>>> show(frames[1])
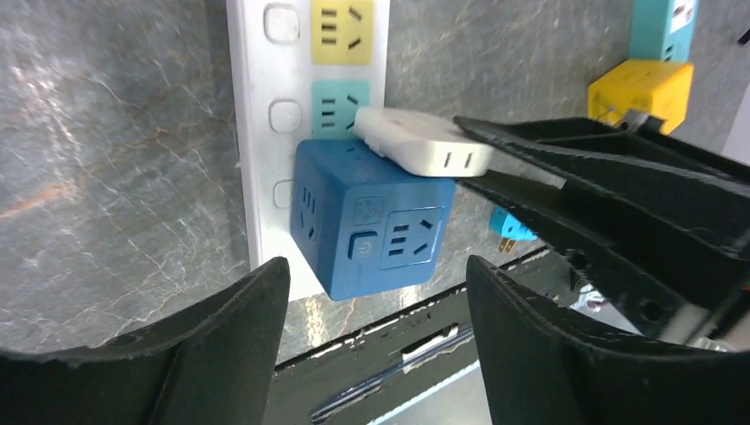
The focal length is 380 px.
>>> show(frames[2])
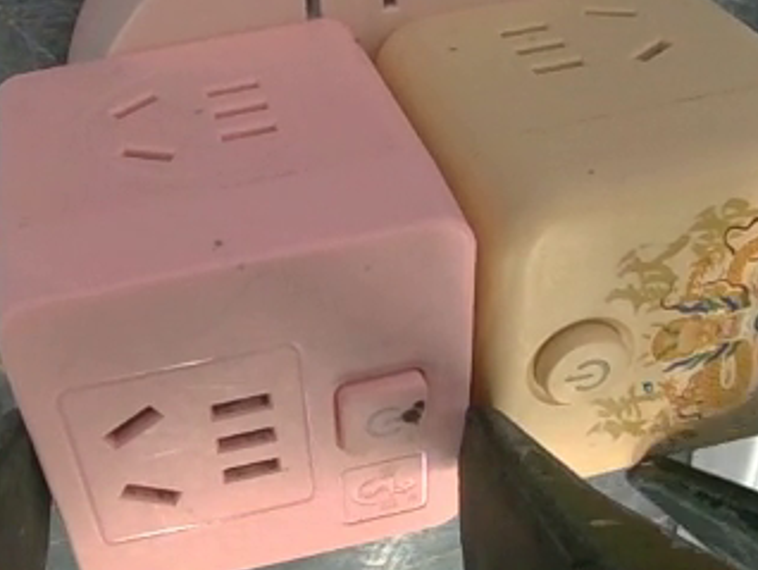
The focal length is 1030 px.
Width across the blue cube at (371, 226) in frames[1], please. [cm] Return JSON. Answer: {"estimate_cm": 7.7}
